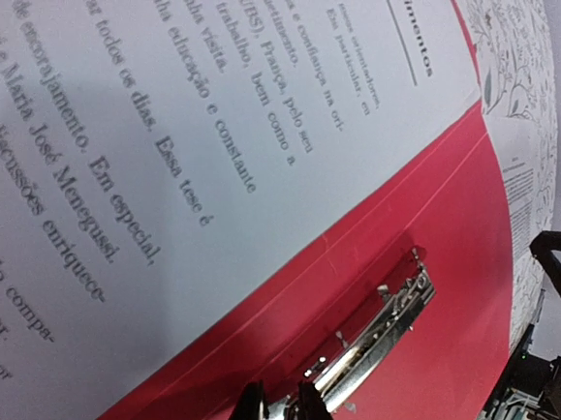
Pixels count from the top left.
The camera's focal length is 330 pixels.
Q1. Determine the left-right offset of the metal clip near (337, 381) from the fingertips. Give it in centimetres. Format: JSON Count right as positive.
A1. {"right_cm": 2.0}

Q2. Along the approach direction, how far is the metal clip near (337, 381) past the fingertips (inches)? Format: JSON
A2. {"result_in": 0.5}

